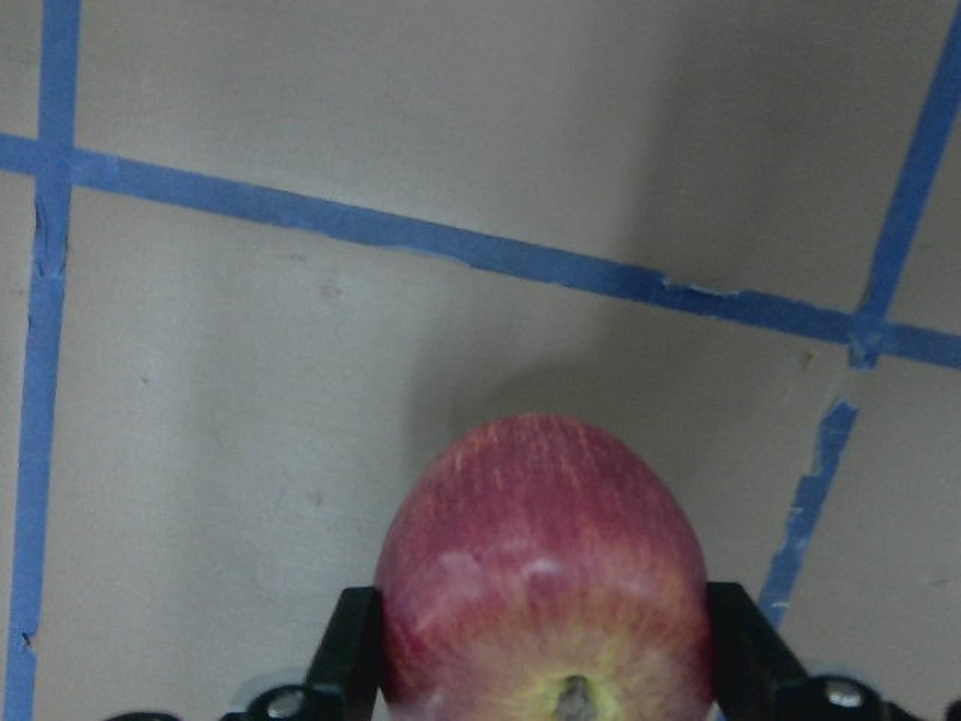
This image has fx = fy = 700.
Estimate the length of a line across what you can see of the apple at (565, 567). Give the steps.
True size ≈ 7.0 cm
Edge pixels: (377, 567), (703, 567)
Size in the image = 703 - 377 = 326 px
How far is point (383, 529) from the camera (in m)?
0.221
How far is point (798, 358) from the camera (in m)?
0.207
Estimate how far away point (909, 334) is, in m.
0.205
